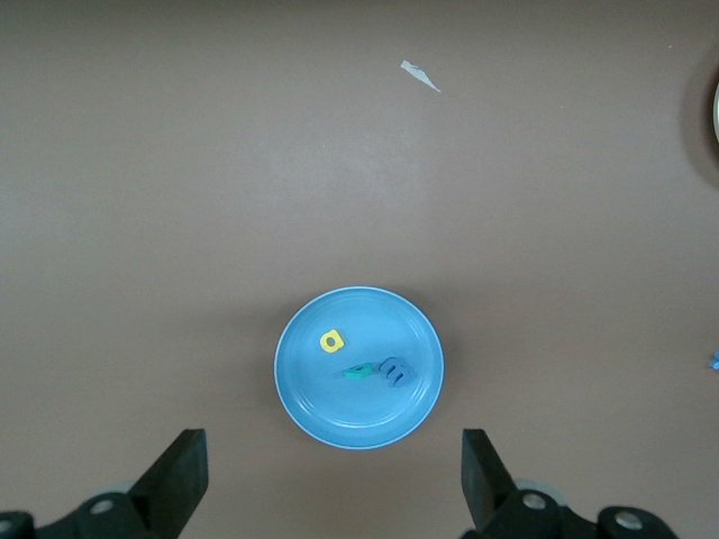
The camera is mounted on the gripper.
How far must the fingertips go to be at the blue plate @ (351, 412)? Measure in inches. 15.0 inches
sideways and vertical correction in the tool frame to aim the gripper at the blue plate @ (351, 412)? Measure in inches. left 0.2 inches, down 5.4 inches
